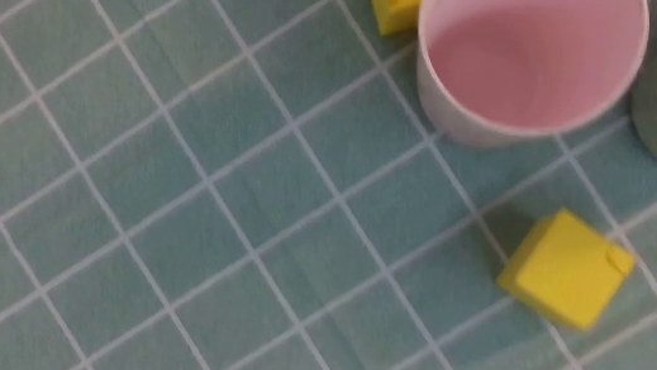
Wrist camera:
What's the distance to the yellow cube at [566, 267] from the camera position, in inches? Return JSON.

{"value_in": 12.5}

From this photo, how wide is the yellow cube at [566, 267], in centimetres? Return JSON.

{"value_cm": 4.4}

